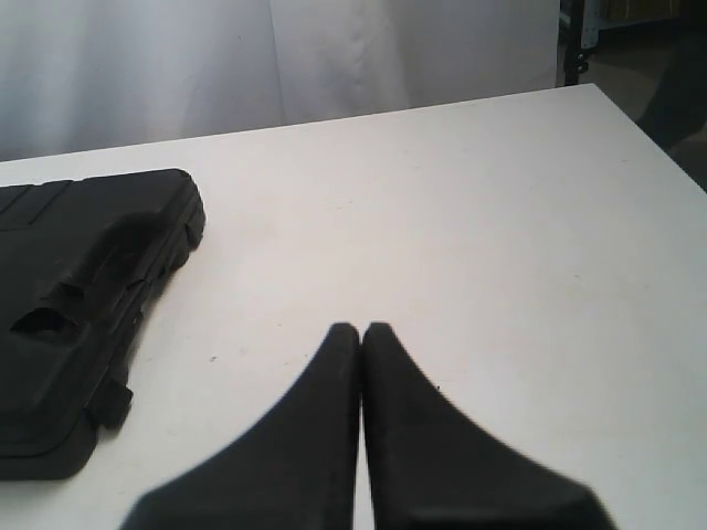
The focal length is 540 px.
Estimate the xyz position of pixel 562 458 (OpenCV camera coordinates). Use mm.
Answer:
(108, 110, 281)

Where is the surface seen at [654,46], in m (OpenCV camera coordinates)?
(1.317, -0.854, 2.395)

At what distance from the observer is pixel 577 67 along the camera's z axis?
0.866 m

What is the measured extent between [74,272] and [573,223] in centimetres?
37.6

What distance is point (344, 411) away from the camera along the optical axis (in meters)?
0.080

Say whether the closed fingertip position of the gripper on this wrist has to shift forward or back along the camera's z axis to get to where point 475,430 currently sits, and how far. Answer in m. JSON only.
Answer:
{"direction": "back", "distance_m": 0.045}

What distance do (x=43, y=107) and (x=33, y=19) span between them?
0.123m

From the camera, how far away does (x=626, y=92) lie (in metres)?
2.069

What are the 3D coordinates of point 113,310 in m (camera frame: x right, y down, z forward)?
(-0.157, 0.045, 0.359)

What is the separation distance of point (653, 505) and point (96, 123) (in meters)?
0.821

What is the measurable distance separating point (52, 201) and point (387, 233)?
0.287 m

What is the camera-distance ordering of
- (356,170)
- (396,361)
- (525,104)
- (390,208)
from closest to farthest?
(396,361) < (390,208) < (356,170) < (525,104)

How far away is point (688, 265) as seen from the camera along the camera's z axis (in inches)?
15.06

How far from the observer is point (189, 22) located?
0.735 metres

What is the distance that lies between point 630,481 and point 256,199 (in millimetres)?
390

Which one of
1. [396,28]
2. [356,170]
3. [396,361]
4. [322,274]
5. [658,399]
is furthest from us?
[396,28]

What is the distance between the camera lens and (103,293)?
392mm

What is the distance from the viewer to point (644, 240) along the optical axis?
0.410 metres

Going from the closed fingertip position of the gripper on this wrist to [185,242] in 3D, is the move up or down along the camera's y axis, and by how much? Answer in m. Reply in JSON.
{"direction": "up", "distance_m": 0.034}

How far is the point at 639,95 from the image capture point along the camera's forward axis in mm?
2030

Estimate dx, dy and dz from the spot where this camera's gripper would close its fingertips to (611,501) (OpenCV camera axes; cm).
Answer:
(12.1, 8.9, 14.0)

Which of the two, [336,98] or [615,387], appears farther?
[336,98]

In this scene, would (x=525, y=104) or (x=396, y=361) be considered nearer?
(x=396, y=361)

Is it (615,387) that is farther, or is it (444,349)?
(444,349)

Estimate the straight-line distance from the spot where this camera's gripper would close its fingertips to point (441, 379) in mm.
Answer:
223

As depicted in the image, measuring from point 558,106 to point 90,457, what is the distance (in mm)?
561

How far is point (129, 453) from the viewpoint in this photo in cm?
31.8
